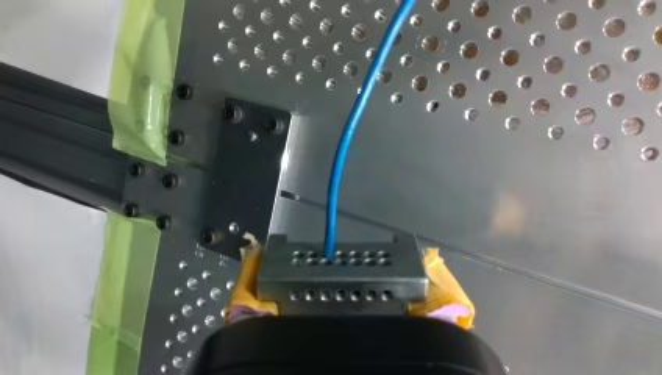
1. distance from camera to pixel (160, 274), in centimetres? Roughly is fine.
Estimated at 33 cm.
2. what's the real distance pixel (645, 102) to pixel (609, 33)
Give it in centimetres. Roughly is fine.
Straight line: 3 cm.
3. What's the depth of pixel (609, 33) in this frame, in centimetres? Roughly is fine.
Close to 21 cm.
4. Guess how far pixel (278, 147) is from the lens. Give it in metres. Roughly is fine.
Somewhere near 0.28 m.
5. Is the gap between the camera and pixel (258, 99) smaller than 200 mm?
no
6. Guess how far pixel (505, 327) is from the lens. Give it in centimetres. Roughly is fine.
I'd say 24 cm.
